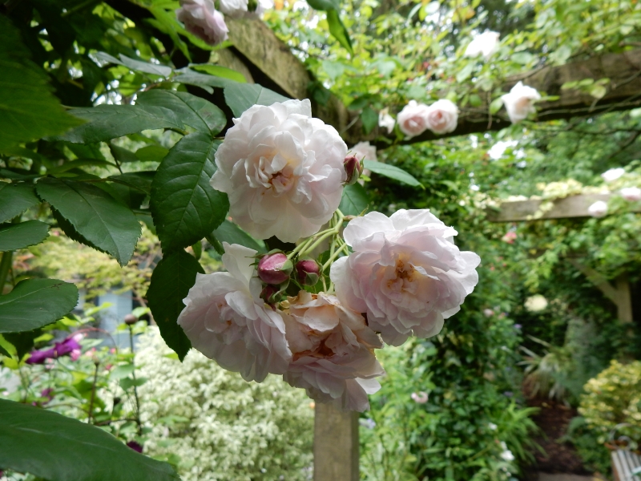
For the white rose @ 404,273, the width is 69 mm.
